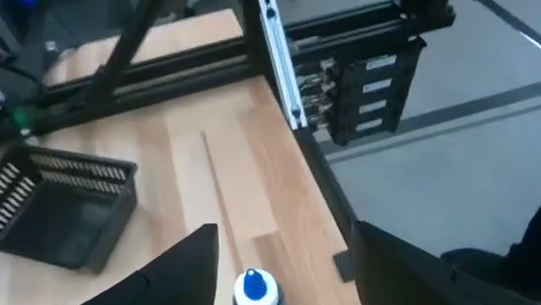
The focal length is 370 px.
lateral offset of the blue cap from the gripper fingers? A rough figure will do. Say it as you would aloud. Left one centimetre
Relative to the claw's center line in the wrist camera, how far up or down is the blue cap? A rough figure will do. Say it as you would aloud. Down nine centimetres
